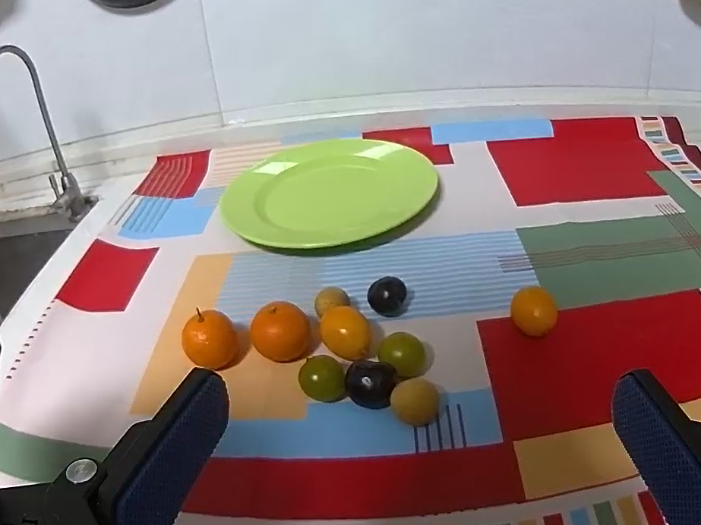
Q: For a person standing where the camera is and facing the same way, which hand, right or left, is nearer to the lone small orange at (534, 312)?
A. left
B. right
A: B. right
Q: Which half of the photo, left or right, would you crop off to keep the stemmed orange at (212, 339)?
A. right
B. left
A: A. right
